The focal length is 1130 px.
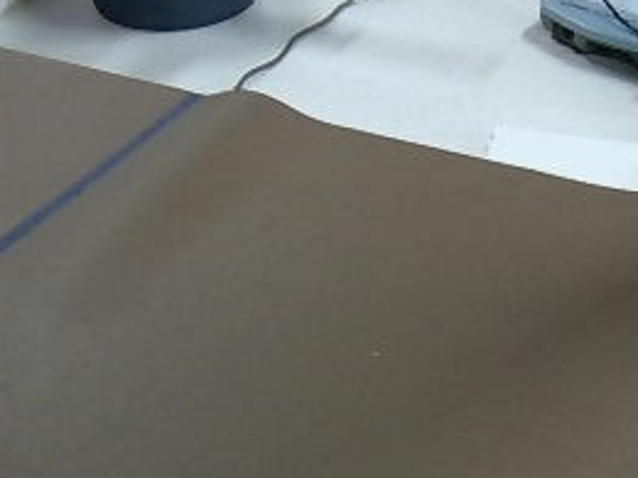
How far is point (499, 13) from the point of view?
1.09m

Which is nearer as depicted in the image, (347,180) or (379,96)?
(347,180)

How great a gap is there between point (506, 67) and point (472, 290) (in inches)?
18.13

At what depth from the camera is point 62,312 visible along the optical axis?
1.972 ft

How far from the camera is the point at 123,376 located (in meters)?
0.56

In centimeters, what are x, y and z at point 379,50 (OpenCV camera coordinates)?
(5.5, -16.9, 104.5)

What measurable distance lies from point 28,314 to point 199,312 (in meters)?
0.09

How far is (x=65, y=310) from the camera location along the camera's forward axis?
0.60 m

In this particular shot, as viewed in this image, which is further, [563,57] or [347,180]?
[563,57]

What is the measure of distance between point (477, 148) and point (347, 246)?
0.30 metres

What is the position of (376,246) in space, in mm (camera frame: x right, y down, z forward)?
(32, 4, 627)

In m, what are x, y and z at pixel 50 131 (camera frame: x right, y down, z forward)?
(-0.166, -0.066, 0.757)

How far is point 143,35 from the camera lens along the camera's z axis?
1.10 m

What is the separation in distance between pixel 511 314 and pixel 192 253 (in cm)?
18.0

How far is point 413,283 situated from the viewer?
59.7cm

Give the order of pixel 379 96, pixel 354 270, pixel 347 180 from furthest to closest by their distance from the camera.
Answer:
pixel 379 96, pixel 347 180, pixel 354 270

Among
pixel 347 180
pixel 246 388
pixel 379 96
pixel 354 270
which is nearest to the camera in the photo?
pixel 246 388

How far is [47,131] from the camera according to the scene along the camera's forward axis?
0.76 m

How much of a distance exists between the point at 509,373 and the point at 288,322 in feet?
0.39

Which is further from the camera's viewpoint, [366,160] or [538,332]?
[366,160]

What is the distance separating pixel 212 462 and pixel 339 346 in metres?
0.09

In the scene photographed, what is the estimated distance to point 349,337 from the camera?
0.57 m

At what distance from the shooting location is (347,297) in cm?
59.1
